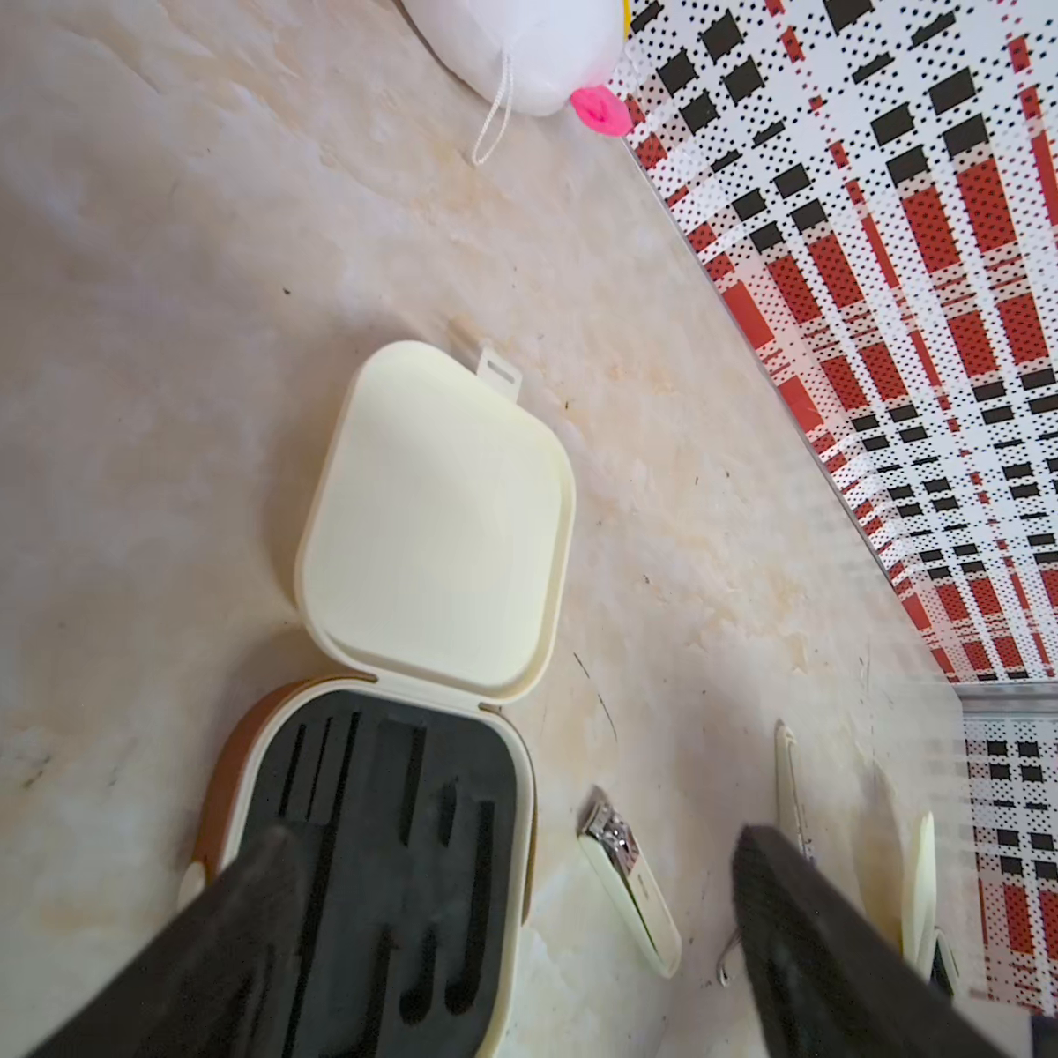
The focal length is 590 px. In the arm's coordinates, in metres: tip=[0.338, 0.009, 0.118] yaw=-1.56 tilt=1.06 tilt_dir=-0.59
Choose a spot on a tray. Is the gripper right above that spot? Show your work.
Tray: pixel (383, 843)
Where the gripper would land: (272, 816)
Error right in the picture ≈ 0.037 m
Error up in the picture ≈ -0.009 m
Picture right, in the arm's axes = (cos(yaw), sin(yaw)) = (cos(-1.56), sin(-1.56)) = (0.011, -1.000)
Picture up, in the arm's axes = (-sin(yaw), cos(yaw)) = (1.000, 0.011)
Move = error right × picture right + error up × picture up = 0.037 × (0.011, -1.000) + (-0.009) × (1.000, 0.011) = (-0.009, -0.037) m
Goal = tip + move = (0.338, 0.009) + (-0.009, -0.037) = (0.329, -0.028) m
Length of the move = √((-0.009)² + (-0.037)²) = 0.038 m
Lined up (within 0.02 m)? 0.038 ≥ 0.02, so no
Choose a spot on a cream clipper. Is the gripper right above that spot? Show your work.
Cream clipper: pixel (630, 880)
Where the gripper would land: (272, 816)
Error right in the picture ≈ 0.165 m
Error up in the picture ≈ -0.036 m
Picture right, in the arm's axes = (cos(yaw), sin(yaw)) = (cos(-1.56), sin(-1.56)) = (0.011, -1.000)
Picture up, in the arm's axes = (-sin(yaw), cos(yaw)) = (1.000, 0.011)
Move = error right × picture right + error up × picture up = 0.165 × (0.011, -1.000) + (-0.036) × (1.000, 0.011) = (-0.034, -0.165) m
Goal = tip + move = (0.338, 0.009) + (-0.034, -0.165) = (0.304, -0.156) m
Length of the move = √((-0.034)² + (-0.165)²) = 0.168 m
Lined up (within 0.02 m)? 0.168 ≥ 0.02, so no
